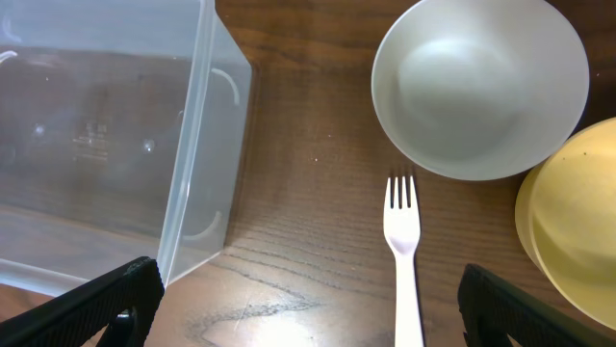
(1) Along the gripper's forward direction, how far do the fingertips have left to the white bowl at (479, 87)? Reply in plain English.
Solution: The white bowl at (479, 87) is 16.1 centimetres ahead.
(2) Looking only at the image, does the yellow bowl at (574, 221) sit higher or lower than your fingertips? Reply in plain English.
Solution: In the image, the yellow bowl at (574, 221) appears higher than the fingertips.
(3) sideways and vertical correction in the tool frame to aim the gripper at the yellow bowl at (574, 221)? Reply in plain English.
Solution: To center the yellow bowl at (574, 221) on the tool axis, the gripper moves 18.2 centimetres to the right and 4.6 centimetres down.
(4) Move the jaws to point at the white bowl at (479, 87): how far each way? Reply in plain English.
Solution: I'd say 12.6 centimetres to the right and 3.3 centimetres up.
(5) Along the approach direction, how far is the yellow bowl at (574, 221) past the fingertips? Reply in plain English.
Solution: 10.7 centimetres from the fingertips.
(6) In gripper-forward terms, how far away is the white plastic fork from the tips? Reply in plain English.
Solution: Estimated 10.8 centimetres.
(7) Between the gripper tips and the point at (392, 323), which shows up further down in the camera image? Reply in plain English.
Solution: In the camera image, the point at (392, 323) appears further down.
